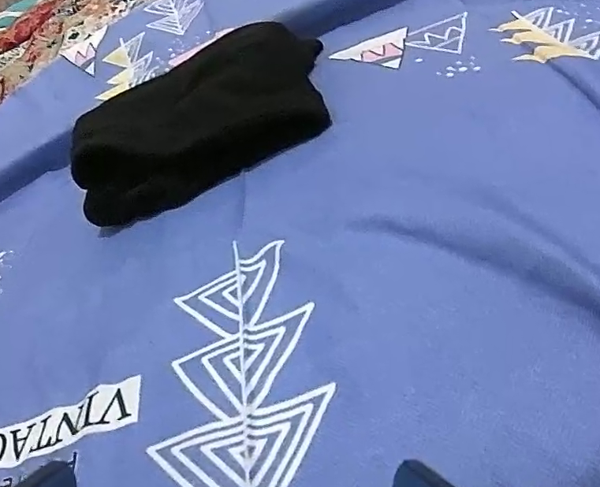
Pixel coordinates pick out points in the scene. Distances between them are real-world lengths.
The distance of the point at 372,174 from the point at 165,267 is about 0.16 m.
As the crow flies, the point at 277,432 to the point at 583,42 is 0.36 m.
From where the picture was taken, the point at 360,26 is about 0.60 m away.
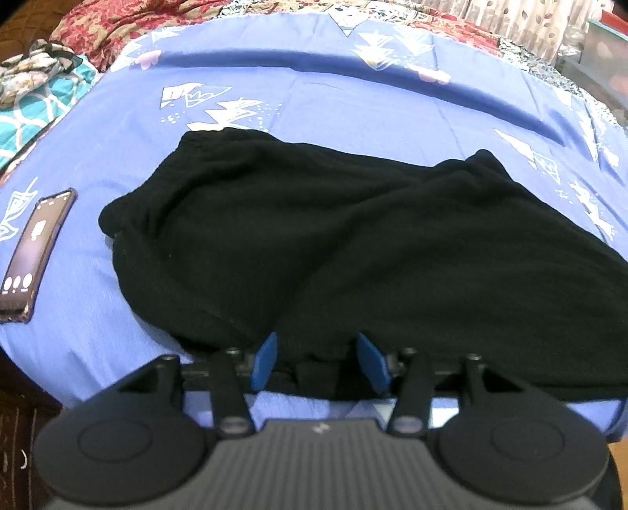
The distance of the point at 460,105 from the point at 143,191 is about 0.54 m.
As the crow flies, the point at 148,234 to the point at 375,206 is 0.16 m.
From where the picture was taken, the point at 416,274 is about 0.20 m away.
